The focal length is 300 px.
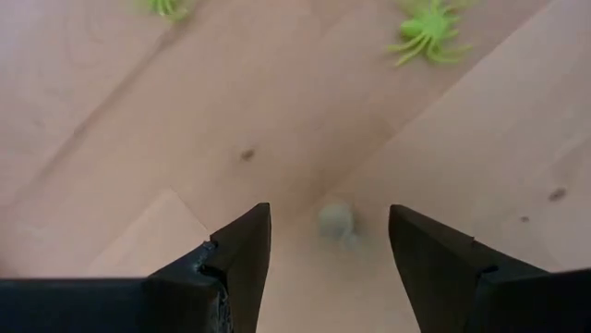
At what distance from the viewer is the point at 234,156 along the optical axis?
0.125m

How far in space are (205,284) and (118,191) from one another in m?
0.102

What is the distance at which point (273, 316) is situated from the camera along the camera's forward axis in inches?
5.05

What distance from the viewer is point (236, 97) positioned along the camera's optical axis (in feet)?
0.402

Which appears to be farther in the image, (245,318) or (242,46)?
(242,46)

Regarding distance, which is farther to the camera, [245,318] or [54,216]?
[54,216]

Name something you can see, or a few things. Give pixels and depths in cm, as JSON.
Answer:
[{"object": "pale tan trinket", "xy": [334, 220], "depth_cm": 12.1}, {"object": "desk", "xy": [139, 111], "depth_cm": 12.9}]

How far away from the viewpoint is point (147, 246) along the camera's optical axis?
0.133 metres

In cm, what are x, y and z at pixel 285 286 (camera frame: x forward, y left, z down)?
(12.6, 0.5, 4.9)

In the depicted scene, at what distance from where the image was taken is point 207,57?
0.123m

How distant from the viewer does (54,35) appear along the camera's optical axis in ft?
0.429

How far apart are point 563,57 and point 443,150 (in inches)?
2.05

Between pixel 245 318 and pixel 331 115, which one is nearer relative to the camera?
pixel 245 318

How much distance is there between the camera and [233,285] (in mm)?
65

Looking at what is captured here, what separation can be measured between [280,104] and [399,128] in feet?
0.156

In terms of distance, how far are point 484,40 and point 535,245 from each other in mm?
79

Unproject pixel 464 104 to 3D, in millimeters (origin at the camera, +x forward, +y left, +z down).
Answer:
(112, -62, -24)

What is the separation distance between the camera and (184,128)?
0.127 m
